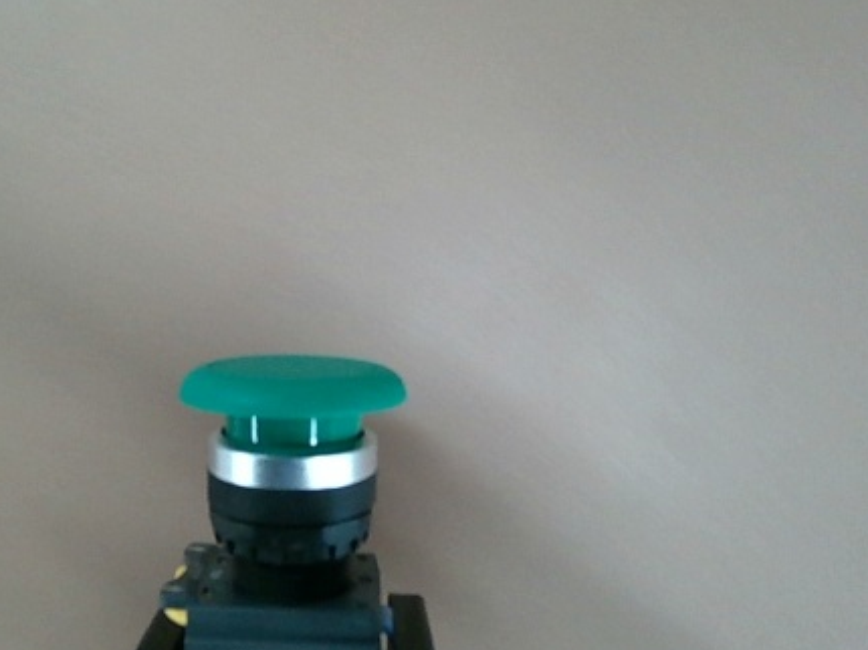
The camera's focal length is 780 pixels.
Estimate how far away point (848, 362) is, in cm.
25.8
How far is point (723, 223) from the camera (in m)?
0.262
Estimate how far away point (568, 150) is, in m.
0.267
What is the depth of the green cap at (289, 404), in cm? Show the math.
Physical size ≈ 3.8 cm
Edge pixels: (188, 404), (396, 404)
Size in pixels = 396 − 188 = 208 px
Depth = focal length × physical size ÷ size in pixels = 780 × 3.8 ÷ 208 = 14.2 cm
